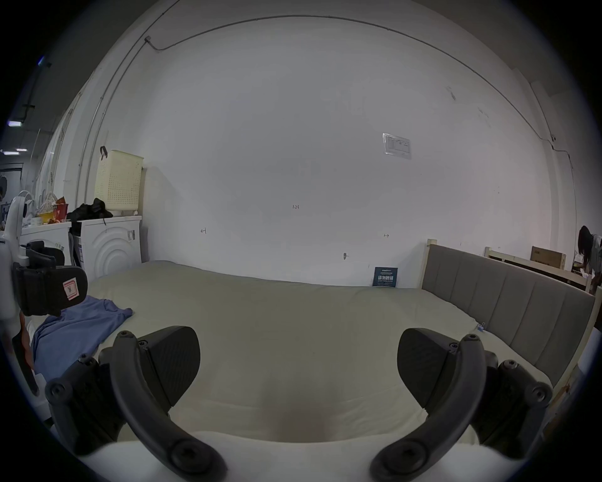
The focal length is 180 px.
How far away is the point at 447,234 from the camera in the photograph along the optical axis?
1.071 meters

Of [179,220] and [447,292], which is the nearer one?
[447,292]

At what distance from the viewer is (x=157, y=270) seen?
91.9cm

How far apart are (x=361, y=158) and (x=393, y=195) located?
1.060ft

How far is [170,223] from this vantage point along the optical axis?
3.743ft

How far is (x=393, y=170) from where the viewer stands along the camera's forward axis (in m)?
1.041

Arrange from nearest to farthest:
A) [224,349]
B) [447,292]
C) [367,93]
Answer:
[224,349] < [447,292] < [367,93]

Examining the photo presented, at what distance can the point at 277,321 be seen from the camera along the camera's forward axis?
626 millimetres

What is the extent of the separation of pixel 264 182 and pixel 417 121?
4.098 ft

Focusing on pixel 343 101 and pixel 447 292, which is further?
pixel 343 101

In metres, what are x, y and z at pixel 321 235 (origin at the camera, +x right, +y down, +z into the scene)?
(0.125, -0.036, 1.109)

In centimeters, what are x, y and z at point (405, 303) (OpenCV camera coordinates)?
(54.6, 32.5, 79.2)

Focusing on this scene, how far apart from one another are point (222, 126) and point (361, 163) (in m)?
1.015

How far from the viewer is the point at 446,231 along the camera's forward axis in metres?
1.068

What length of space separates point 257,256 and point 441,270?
1158 mm

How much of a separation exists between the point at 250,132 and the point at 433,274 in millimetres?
1513

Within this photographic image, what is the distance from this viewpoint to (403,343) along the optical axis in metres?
0.076

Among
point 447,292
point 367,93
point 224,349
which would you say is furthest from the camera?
point 367,93

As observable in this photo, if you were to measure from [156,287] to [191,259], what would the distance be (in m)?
0.481

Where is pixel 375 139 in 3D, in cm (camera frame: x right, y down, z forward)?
(50.7, -69.2, 101.7)

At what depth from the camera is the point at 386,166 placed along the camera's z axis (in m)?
1.040

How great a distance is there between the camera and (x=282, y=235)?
3.657 feet

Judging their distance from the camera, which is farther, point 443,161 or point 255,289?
point 443,161
